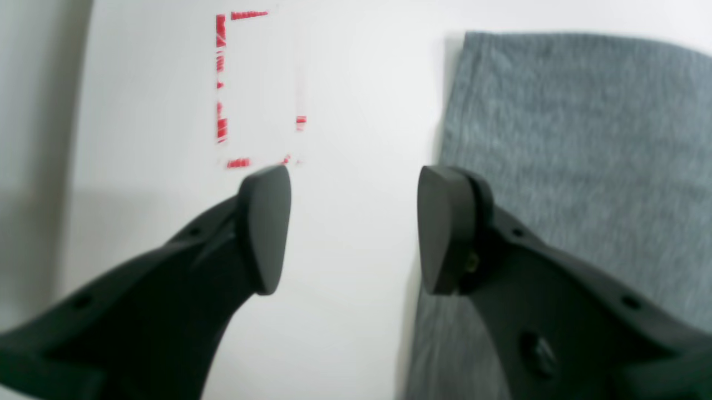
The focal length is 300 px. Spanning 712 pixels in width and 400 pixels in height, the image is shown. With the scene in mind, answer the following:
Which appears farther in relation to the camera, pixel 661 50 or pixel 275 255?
pixel 661 50

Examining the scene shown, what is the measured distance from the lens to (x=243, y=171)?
0.270 meters

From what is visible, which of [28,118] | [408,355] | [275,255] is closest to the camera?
[275,255]

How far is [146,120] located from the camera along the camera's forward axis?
0.288m

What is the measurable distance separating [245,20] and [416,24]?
16.9 cm

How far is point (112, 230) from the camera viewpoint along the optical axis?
270mm

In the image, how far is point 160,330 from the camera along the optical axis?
62 millimetres

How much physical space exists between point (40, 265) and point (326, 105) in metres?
0.318

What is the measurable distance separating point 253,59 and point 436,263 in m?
0.282

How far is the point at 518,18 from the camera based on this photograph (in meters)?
0.271

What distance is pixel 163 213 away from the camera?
27.0 centimetres

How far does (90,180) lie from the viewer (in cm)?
28.2

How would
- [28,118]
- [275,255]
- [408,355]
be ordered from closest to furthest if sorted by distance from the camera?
1. [275,255]
2. [408,355]
3. [28,118]

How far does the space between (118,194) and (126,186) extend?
0.010 metres

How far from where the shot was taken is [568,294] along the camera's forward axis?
6.0 cm

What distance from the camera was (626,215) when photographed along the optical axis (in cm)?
23.5

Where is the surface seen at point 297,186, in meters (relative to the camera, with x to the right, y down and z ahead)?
(-0.056, -0.015, 0.264)

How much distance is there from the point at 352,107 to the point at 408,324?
0.190m

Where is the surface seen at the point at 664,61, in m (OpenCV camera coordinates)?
(0.257, -0.121, 0.251)

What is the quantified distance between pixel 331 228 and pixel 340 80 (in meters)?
0.136

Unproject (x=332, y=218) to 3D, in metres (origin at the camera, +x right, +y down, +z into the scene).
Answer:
(-0.025, 0.013, 0.256)
